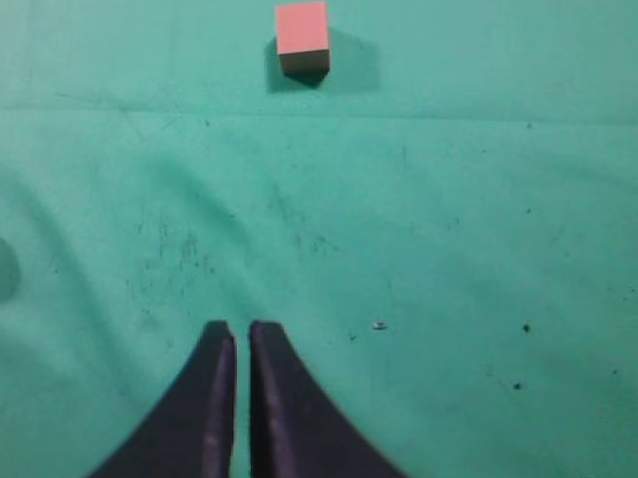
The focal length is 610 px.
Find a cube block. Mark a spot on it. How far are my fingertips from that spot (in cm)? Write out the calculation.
Where the fingertips would meet: at (237, 322), depth ~ 12.1 cm
Cube block: at (303, 24), depth ~ 37.5 cm
Ahead = object depth - fingertip depth = 37.5 - 12.1 = 25.4 cm
Right of the fingertips ~ 3.8 cm
Down from the fingertips ~ -13.0 cm
Straight-line distance = sqrt(ahead**2 + right**2 + down**2) = sqrt(25.4**2 + 3.8**2 + (-13.0)**2) = 28.8 cm
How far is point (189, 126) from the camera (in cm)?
40.4
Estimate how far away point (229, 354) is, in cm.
10.1
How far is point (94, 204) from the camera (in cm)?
40.4
